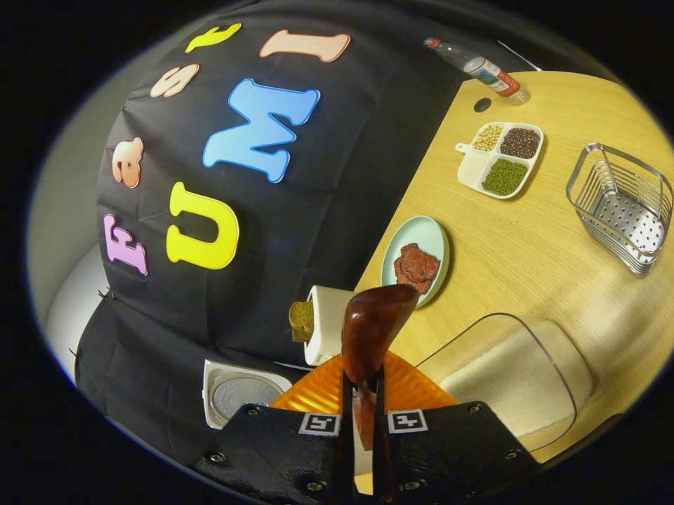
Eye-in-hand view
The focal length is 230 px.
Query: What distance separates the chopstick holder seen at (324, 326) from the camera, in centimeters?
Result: 45.3
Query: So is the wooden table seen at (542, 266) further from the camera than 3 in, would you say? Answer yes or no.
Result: Yes.
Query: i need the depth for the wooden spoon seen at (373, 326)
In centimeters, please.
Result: 8.5
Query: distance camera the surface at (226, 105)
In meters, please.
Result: 0.518
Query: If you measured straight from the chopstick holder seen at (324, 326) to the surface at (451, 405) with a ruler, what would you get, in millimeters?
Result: 412
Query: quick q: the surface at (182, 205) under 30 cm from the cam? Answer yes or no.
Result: No.
